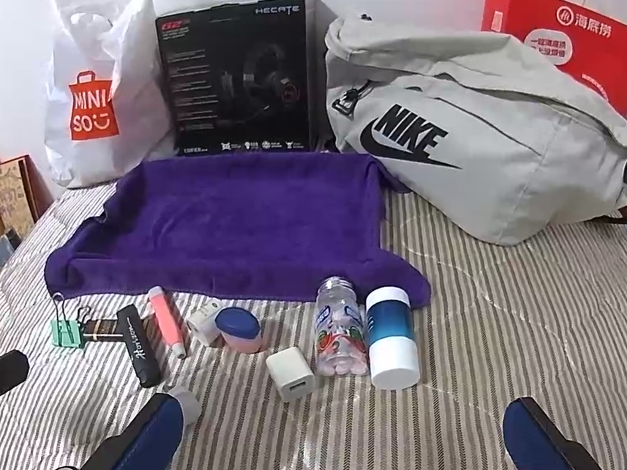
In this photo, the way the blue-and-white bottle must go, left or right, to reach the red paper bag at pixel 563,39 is right.
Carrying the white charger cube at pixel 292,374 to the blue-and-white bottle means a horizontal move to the right in the frame.
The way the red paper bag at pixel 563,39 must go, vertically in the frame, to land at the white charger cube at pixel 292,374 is down.
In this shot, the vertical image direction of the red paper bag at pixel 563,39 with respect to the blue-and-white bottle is up.
